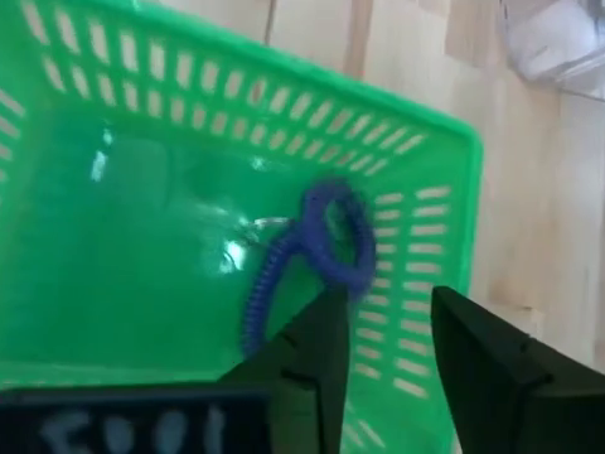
Could you tell me how far to the left or right the purple spring keychain at pixel (318, 252) is from the fingers?
Answer:
Something like 0.026 m left.
How far past the fingertips, in the pointing direction, is the purple spring keychain at pixel (318, 252)?
Answer:
0.051 m from the fingertips.
